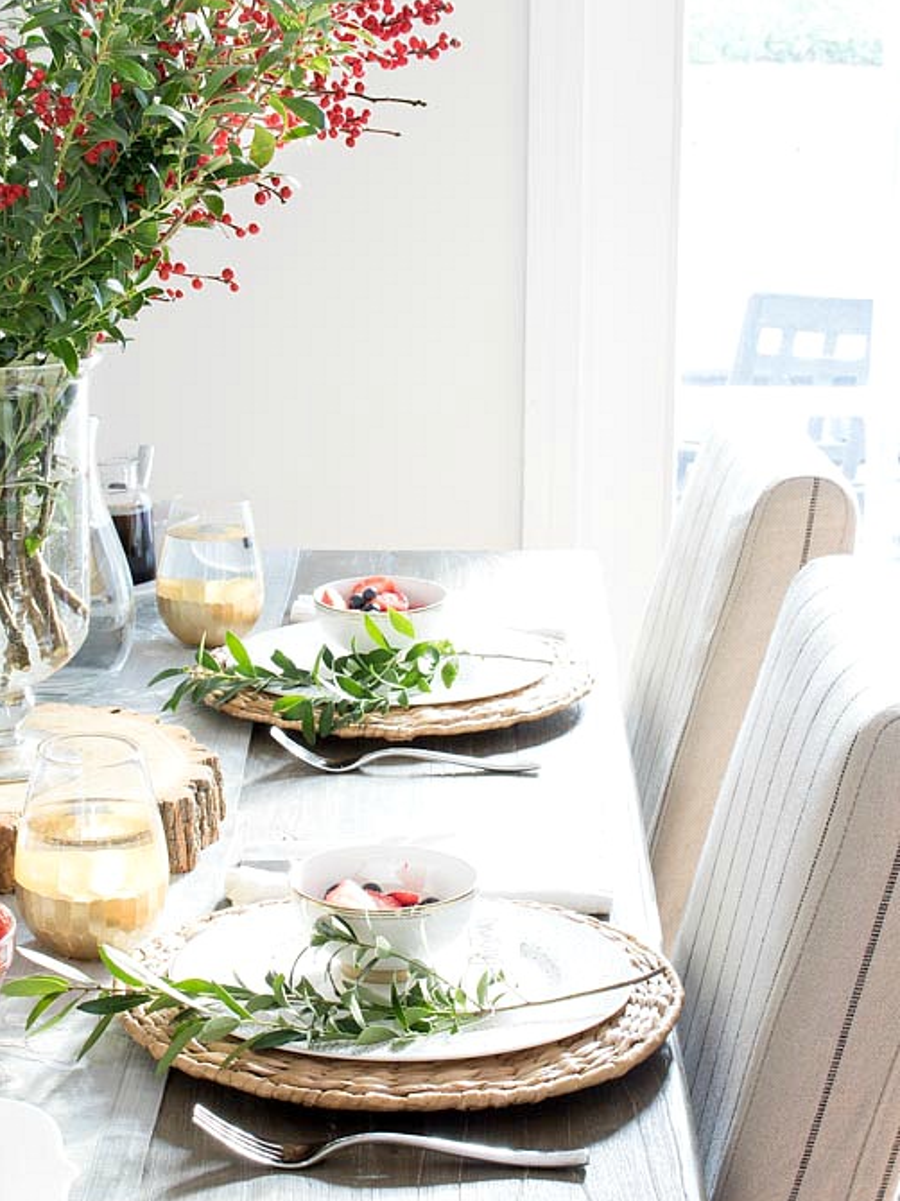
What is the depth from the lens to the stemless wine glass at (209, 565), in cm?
178.0
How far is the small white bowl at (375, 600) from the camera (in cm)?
167.8
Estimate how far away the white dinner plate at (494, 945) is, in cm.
105.1
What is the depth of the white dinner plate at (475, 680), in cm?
171.4
